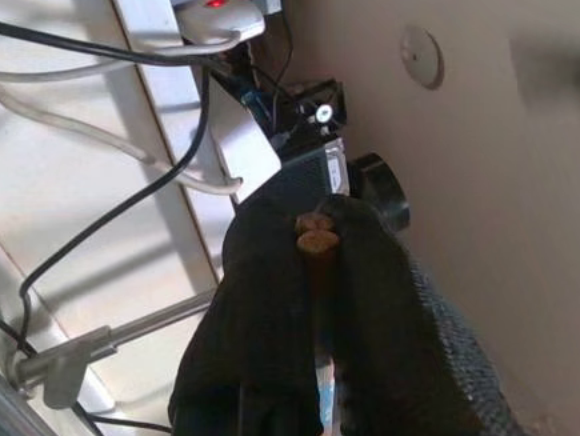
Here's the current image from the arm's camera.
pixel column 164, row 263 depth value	21.8 inches
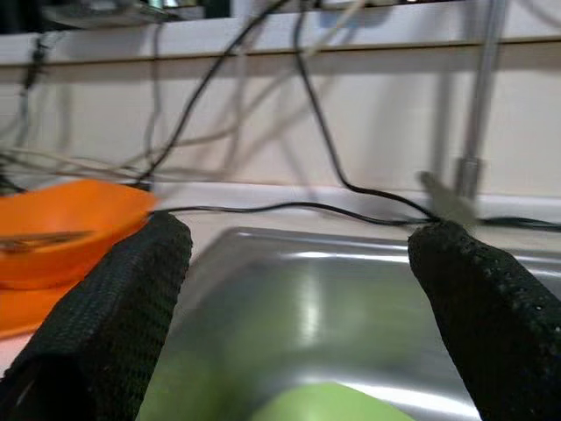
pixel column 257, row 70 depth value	17.1 inches
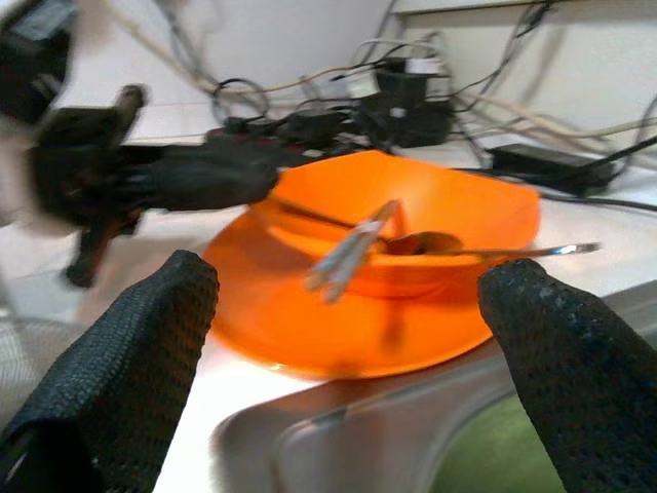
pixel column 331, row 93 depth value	31.0 inches
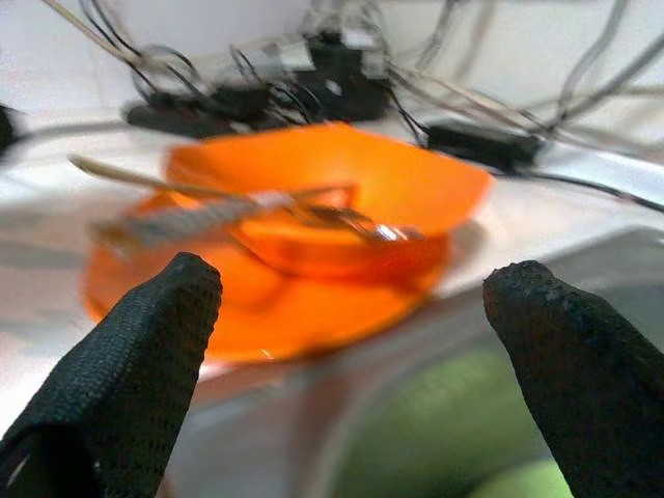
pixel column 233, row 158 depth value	12.6 inches
